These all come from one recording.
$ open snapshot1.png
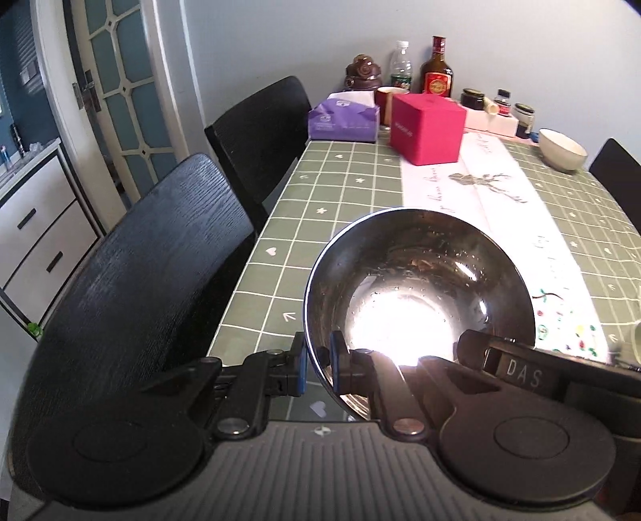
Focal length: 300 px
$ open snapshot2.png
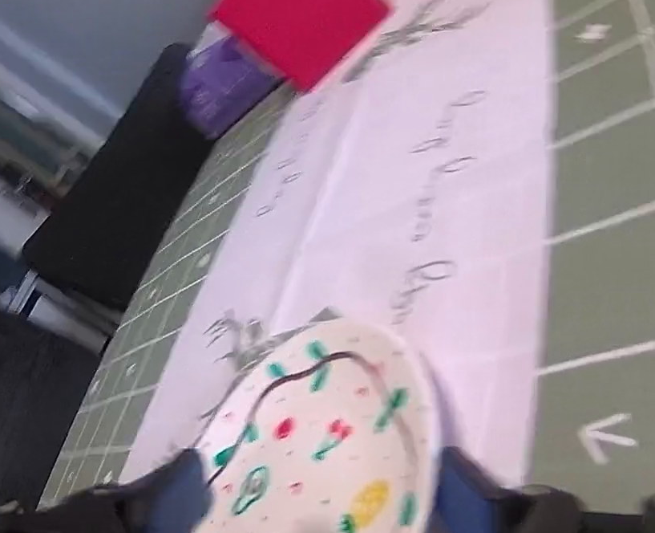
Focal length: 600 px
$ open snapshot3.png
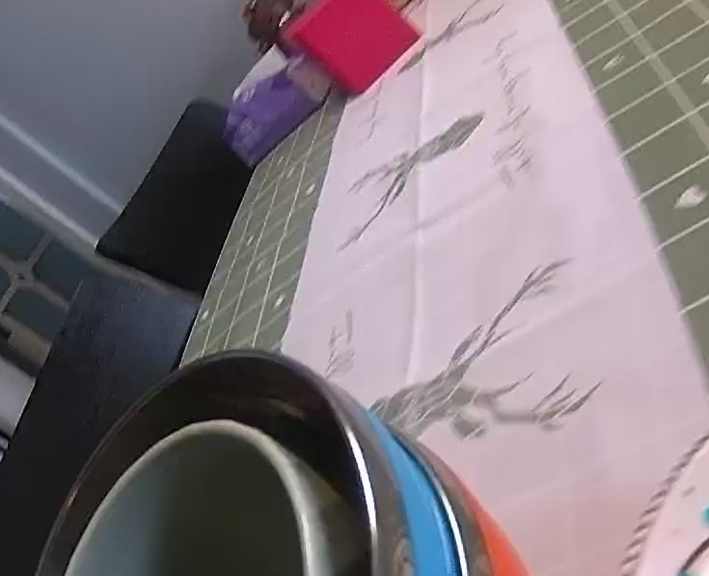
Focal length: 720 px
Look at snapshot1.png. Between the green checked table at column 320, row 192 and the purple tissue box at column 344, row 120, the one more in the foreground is the green checked table.
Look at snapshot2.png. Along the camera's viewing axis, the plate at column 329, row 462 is 18 centimetres out.
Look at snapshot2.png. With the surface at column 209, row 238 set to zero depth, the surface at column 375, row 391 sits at -32 centimetres.
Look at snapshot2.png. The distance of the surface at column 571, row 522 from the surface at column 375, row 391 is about 10 centimetres.
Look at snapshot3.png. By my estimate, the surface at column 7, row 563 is 54 centimetres from the camera.
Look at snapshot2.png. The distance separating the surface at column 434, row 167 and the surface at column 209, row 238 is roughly 28 centimetres.
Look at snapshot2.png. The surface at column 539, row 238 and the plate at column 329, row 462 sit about 10 centimetres from each other.
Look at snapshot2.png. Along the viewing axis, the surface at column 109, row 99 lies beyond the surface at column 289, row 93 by 58 centimetres.
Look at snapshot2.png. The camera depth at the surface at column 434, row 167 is 27 centimetres.
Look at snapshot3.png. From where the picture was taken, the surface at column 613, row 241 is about 35 centimetres away.
